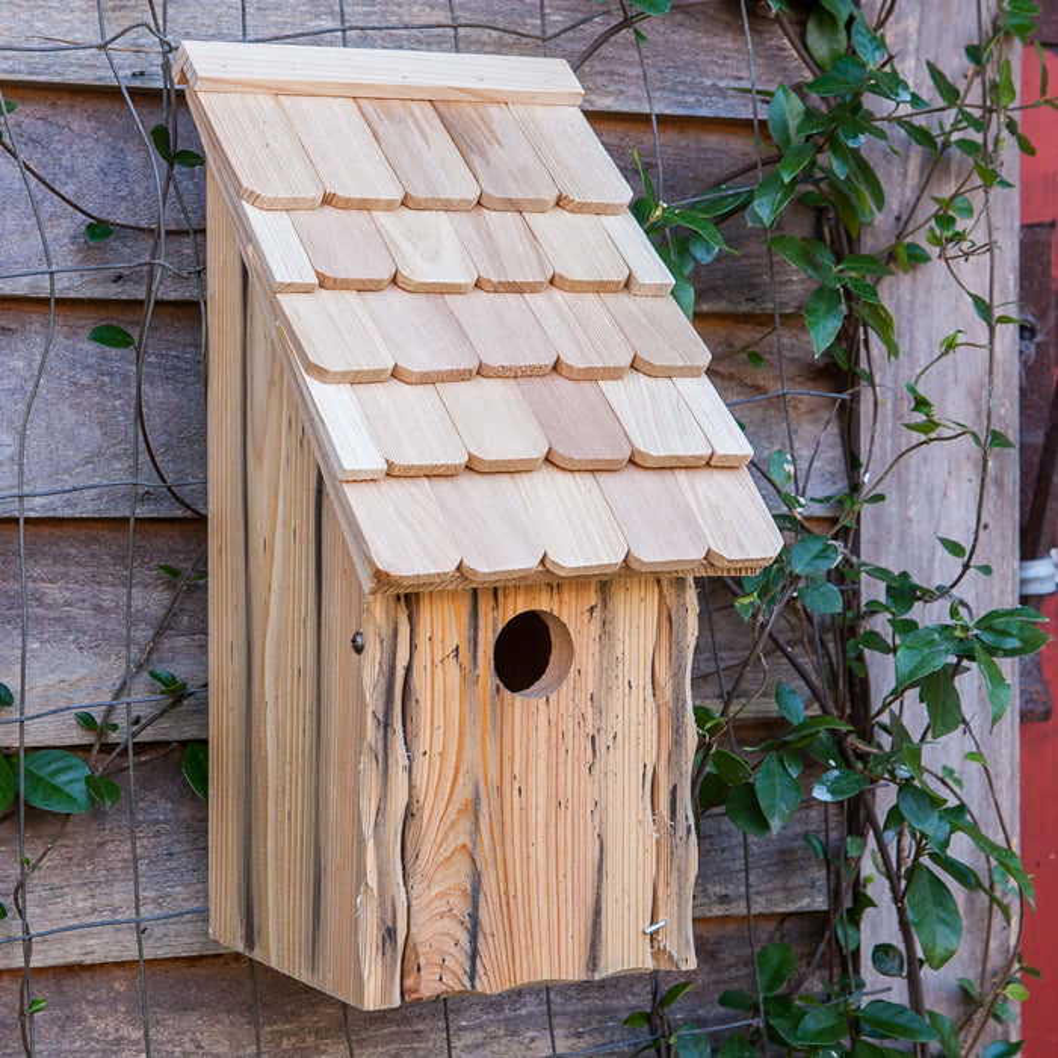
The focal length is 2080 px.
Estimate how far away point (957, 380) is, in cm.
108.6
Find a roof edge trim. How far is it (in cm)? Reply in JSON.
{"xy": [377, 74], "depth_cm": 86.7}
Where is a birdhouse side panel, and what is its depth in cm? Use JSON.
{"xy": [295, 692], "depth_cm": 83.1}
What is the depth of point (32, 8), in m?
0.925
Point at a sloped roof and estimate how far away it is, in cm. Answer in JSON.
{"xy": [472, 319], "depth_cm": 81.4}
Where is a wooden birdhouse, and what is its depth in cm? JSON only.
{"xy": [449, 526], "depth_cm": 75.8}
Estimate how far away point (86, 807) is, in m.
0.912
